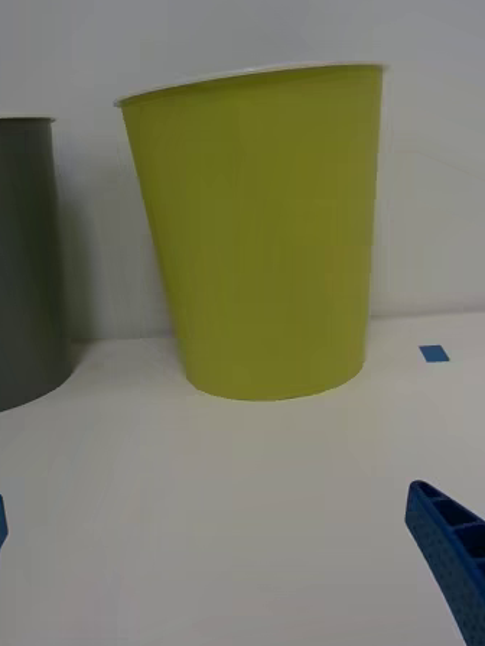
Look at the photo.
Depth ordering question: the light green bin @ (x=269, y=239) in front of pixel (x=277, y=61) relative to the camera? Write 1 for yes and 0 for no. 1
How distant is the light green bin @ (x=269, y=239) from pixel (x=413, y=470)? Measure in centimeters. roughly 17.6 cm
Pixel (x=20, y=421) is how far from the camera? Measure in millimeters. Roughly 441 mm from the viewpoint.
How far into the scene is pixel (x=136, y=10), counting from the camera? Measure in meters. Roughly 0.509 m.
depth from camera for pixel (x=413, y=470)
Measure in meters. Its depth is about 0.334 m.
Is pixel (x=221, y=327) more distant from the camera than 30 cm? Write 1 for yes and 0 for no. 1
